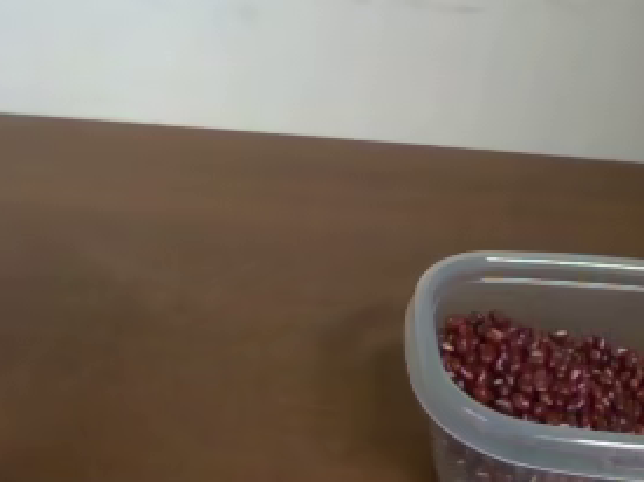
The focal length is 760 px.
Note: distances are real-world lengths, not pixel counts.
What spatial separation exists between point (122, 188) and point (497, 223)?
261 millimetres

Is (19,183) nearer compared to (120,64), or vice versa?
(19,183)

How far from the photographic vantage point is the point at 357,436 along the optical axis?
342 mm

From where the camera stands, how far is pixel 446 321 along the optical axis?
1.073ft

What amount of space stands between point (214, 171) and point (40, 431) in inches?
10.61

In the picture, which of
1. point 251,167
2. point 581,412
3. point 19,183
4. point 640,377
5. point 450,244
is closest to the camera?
point 581,412

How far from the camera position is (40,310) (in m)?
0.410

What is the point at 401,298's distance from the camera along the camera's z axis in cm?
43.9

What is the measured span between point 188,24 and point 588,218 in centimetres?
33.5

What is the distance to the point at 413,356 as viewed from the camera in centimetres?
28.3

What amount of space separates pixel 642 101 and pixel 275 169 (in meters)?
0.300

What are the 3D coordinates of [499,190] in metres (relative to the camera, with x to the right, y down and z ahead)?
(0.134, -0.038, 0.566)

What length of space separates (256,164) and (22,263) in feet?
0.641

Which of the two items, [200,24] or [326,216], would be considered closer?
[326,216]

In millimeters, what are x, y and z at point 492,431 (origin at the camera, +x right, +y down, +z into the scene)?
(56, 62, 249)

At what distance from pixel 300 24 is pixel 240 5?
0.048 m

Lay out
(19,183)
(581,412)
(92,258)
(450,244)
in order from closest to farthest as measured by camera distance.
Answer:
(581,412) < (92,258) < (450,244) < (19,183)

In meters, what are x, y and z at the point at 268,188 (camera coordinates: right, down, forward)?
(-0.038, -0.038, 0.548)

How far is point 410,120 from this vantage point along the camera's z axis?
0.621m

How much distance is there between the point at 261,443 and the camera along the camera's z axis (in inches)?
13.21

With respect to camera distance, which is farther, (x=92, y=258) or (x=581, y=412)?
(x=92, y=258)

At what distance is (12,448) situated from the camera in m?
0.326

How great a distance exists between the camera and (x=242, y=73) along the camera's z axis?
0.608 meters
